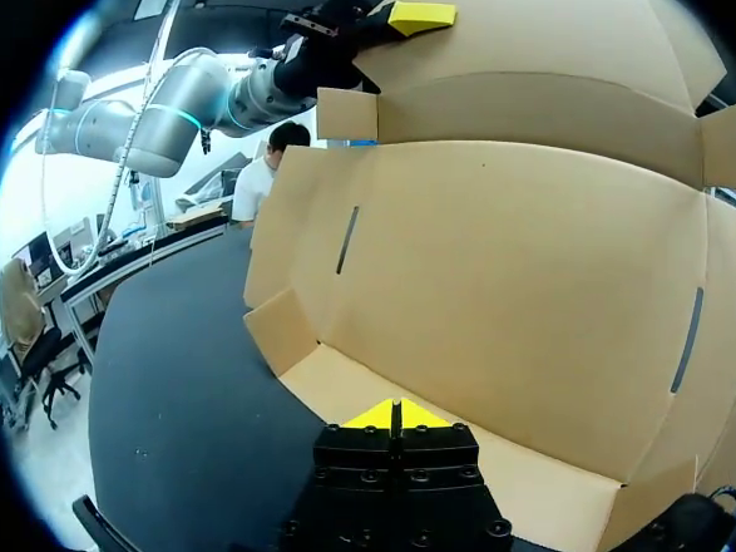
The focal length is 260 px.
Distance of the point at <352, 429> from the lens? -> 0.080 meters
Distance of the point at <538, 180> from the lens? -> 0.088 meters
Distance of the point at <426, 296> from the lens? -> 0.122 meters
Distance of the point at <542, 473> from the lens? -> 0.069 meters
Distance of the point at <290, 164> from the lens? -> 0.190 meters
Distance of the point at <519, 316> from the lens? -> 0.092 meters
